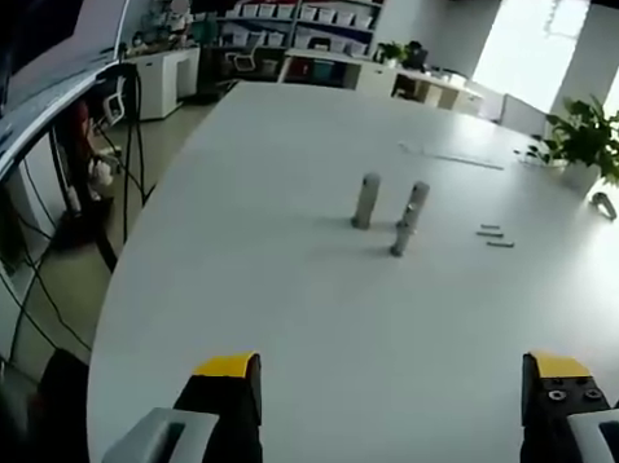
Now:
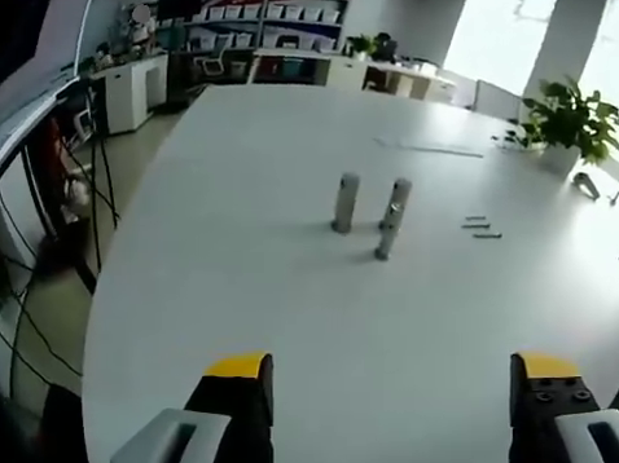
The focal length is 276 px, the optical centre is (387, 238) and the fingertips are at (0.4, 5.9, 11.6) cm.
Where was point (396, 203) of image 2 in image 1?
[413, 203]
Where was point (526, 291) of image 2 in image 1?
[535, 300]
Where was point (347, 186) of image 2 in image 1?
[369, 186]
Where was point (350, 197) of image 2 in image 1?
[371, 196]
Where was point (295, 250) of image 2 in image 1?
[314, 241]
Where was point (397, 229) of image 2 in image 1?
[412, 229]
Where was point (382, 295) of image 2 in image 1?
[393, 290]
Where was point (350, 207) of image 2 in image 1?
[370, 206]
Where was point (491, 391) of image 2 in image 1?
[495, 391]
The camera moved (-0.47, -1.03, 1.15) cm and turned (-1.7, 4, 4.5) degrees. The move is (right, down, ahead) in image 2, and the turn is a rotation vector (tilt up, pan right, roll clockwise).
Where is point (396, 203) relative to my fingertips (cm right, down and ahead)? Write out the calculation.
Match in image 1: (413, 203)
Lens distortion: small
With the camera's turn undone = (413, 203) rotated by (1.7, -4, -4.5) degrees = (391, 194)
Disparity in y = 194 - 203 = -9 px, too small to triangulate
Depth ≈ 29.9 cm
Right of the camera = (x - centre x) × depth / focal length = (396 - 387) × 29.9 / 276 = 1.0 cm
Down from the camera = (y - centre y) × depth / focal length = (203 - 238) × 29.9 / 276 = -3.8 cm
From the fingertips = (right, down, depth) - fingertips = (1.0, -3.8, 29.9) - (0.4, 5.9, 11.6) = (0.6, -9.7, 18.3) cm
Would closing now pinch that exact spot? no
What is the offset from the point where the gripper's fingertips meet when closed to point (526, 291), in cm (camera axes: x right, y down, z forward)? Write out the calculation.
Match in image 1: (535, 300)
Lens distortion: too large to triangulate
Depth ≈ 30.5 cm
Right of the camera ≈ 17.1 cm
Down from the camera ≈ 6.6 cm
From the fingertips = (right, down, depth) - fingertips = (17.1, 6.6, 30.5) - (0.4, 5.9, 11.6) = (16.7, 0.7, 18.9) cm
Would closing now pinch that exact spot? no
